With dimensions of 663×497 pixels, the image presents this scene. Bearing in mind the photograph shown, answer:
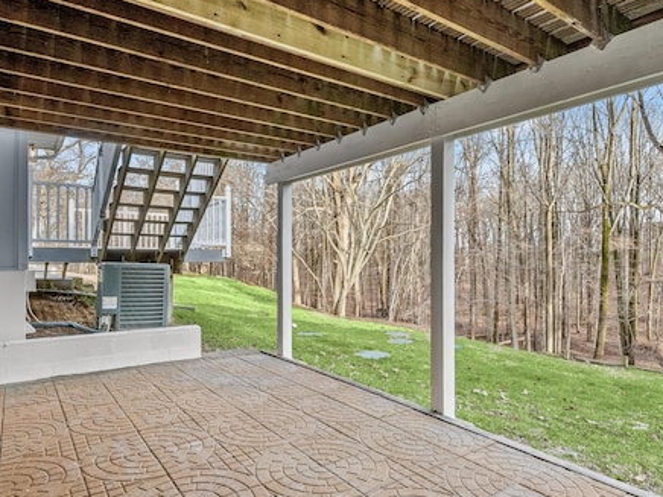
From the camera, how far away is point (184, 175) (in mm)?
6571

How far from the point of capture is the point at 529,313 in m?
10.8

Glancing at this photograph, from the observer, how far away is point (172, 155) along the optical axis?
20.5 feet

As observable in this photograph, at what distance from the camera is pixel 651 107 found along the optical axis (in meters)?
8.43

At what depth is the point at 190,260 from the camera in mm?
7963

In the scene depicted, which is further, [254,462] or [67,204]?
[67,204]

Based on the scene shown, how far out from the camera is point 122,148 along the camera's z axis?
20.1ft

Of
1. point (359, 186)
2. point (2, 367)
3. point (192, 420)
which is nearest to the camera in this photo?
point (192, 420)

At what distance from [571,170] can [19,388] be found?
10.3m

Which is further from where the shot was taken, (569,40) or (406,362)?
(406,362)

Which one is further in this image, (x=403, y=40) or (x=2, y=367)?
(x=2, y=367)

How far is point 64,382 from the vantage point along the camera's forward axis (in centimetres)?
480

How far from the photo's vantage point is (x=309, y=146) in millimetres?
5597

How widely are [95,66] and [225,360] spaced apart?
12.5 feet

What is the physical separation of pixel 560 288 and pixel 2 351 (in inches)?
397

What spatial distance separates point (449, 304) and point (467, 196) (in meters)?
8.66

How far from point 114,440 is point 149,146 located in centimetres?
347

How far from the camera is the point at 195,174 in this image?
6.76 metres

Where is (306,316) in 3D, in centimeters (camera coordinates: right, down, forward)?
(-67, 183, 1192)

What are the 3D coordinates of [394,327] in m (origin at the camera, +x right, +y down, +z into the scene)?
(1.60, 2.03, 11.48)

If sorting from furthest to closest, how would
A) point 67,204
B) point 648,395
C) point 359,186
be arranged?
point 359,186 → point 67,204 → point 648,395

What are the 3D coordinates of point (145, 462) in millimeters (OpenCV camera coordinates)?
(-1217, 1403, 2883)

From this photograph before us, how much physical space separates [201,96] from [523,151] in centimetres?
879
